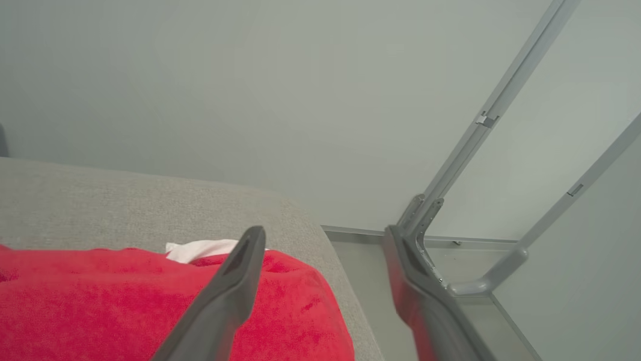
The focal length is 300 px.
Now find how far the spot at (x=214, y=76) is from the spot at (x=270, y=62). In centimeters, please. 10.3 cm
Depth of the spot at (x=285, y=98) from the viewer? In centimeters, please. 60.4 cm
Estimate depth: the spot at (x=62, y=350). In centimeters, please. 10.2 cm
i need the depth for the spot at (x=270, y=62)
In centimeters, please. 56.0 cm
